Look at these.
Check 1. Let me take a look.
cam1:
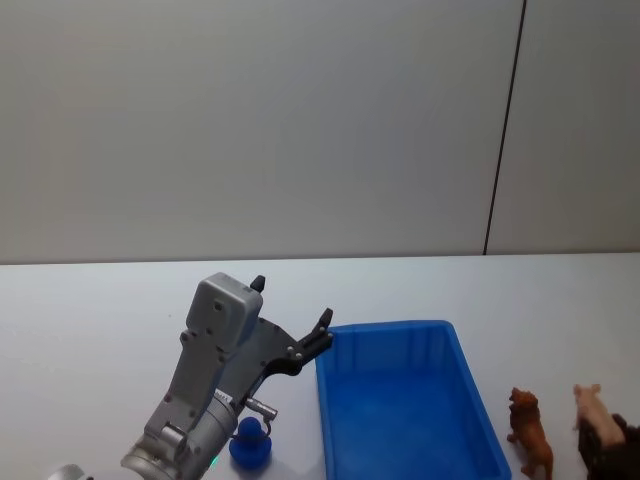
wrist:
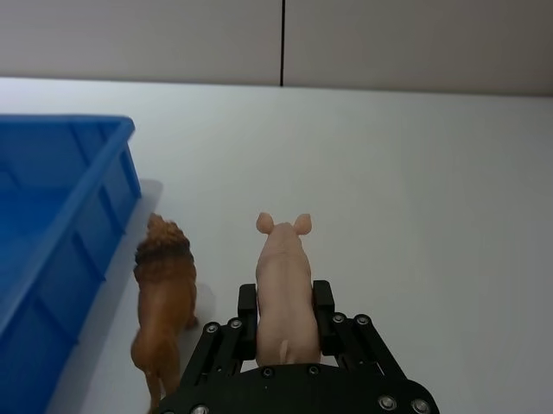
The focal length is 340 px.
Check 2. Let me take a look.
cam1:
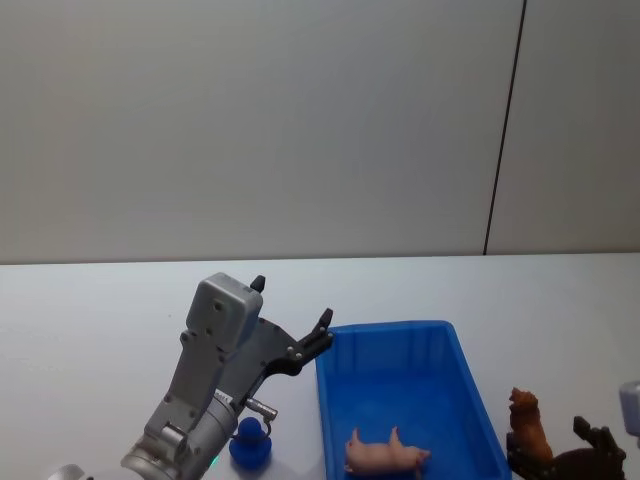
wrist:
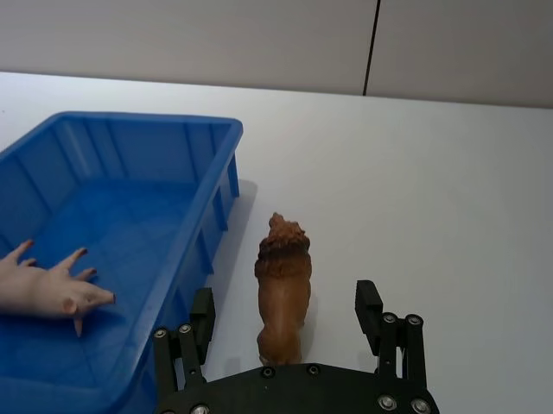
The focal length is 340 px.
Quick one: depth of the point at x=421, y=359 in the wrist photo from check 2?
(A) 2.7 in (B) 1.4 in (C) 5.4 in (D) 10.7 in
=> C
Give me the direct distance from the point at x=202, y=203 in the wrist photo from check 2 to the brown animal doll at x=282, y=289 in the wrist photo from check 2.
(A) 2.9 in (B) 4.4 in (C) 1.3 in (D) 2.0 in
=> A
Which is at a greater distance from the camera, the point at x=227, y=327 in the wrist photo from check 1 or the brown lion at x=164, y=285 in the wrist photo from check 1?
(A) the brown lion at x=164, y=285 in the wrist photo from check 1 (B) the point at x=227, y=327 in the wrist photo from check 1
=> A
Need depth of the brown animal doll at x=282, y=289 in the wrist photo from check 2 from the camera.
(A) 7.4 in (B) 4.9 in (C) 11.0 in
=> A
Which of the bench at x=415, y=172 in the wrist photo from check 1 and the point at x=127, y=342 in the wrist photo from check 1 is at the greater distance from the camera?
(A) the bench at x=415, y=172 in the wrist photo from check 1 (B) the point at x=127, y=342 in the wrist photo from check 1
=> A
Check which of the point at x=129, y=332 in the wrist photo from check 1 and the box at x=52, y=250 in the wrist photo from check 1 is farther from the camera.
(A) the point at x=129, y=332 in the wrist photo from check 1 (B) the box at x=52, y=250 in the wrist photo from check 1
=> A
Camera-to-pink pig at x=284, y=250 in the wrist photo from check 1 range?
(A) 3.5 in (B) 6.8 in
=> B
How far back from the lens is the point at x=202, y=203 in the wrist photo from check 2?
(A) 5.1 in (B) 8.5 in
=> B
